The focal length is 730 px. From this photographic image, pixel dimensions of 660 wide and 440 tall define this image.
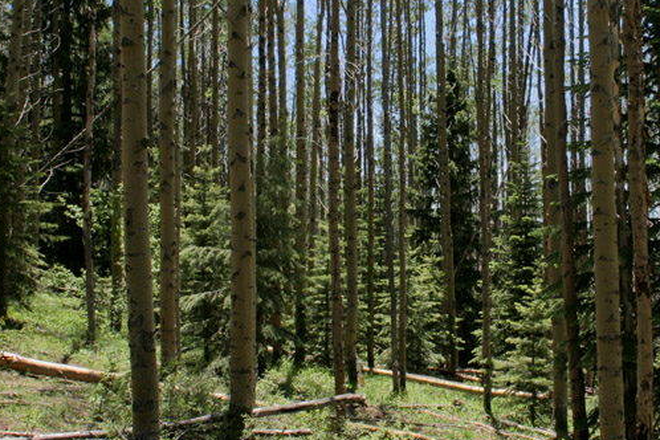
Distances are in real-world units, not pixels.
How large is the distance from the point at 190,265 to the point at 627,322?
22.2ft

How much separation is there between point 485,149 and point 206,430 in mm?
9321

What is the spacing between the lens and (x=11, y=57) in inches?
518

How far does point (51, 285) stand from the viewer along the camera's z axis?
18.6 metres

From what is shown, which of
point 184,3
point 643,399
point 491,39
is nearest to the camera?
point 643,399

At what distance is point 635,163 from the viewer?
7067 millimetres

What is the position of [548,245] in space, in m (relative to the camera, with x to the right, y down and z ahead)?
(3.96, 0.47, 12.97)

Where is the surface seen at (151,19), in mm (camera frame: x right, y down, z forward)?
(-3977, -4538, 16848)

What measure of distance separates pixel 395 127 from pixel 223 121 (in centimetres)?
834

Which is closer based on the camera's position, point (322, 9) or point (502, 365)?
point (502, 365)

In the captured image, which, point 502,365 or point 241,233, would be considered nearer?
point 241,233

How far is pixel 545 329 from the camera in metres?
11.7

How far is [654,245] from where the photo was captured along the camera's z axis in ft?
29.8

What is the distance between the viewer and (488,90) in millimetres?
17752

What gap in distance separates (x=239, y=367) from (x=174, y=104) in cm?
265

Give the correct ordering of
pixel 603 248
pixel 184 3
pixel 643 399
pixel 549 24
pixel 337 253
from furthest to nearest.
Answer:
pixel 184 3 > pixel 337 253 > pixel 549 24 > pixel 643 399 > pixel 603 248

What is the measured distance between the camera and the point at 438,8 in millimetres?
13969

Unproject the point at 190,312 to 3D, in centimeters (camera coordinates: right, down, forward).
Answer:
(-222, 147, 1221)

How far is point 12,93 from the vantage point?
12991 millimetres

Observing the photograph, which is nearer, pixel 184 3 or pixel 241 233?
pixel 241 233

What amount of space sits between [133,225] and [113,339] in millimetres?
9677

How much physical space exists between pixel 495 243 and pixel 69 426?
17519 millimetres

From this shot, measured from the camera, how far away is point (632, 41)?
23.8 ft
